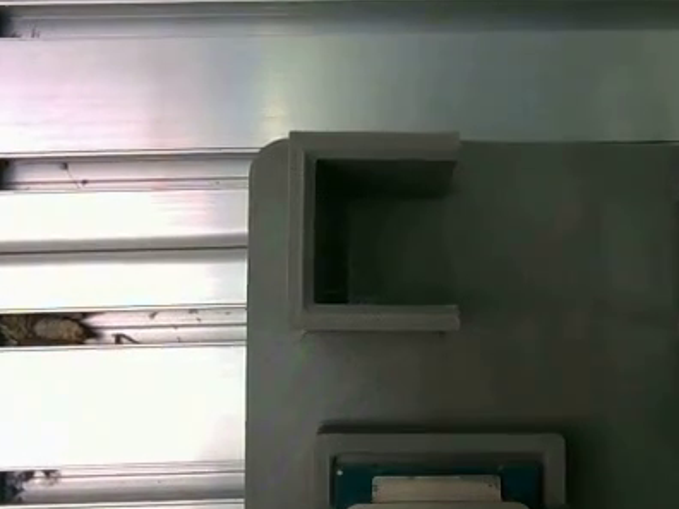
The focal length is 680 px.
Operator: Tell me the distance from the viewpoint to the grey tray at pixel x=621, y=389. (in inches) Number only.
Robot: 6.4
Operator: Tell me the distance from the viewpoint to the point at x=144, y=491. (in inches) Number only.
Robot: 6.8
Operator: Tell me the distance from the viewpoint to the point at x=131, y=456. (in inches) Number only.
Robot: 6.8
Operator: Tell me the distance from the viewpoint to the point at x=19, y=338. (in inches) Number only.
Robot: 7.1
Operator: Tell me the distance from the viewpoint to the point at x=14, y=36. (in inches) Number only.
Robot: 7.4
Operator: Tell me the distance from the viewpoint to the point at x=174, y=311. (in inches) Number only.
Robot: 7.0
